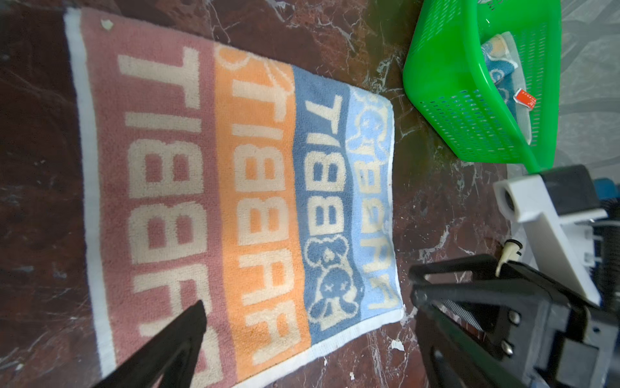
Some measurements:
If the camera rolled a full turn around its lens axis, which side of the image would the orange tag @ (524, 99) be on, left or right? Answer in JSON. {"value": "right"}
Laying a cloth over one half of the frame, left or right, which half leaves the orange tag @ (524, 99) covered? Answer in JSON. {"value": "right"}
